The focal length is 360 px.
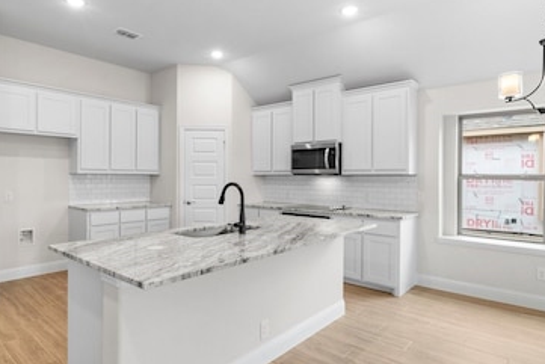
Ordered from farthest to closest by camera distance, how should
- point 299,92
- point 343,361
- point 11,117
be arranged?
point 299,92
point 11,117
point 343,361

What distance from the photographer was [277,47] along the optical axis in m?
4.67

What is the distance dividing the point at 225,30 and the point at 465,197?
357cm

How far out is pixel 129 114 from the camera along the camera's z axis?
5222 millimetres

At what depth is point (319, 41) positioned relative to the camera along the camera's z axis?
4.42m

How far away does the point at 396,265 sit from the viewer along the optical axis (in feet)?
13.5

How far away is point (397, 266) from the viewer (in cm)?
412

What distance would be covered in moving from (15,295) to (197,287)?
3.05 meters

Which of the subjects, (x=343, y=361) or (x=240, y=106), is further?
(x=240, y=106)

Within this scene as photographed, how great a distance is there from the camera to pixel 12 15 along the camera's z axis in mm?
3714

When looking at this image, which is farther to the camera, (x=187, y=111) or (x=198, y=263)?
(x=187, y=111)

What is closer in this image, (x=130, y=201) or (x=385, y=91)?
(x=385, y=91)

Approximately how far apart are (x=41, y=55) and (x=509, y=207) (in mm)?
6172

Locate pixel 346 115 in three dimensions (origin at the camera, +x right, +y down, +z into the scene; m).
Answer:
(0.96, -0.88, 4.79)

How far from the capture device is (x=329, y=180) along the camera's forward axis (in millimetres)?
5384

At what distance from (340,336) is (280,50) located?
3514 mm

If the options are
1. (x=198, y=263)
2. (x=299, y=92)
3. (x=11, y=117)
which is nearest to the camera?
(x=198, y=263)

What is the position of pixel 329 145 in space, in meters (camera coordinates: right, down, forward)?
(0.76, -0.49, 4.87)

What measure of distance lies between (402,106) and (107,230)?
4.08 meters

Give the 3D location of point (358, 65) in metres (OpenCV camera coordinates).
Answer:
(1.08, -1.48, 4.60)

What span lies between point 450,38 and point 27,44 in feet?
16.5

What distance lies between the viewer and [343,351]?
111 inches

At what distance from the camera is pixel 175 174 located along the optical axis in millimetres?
5354
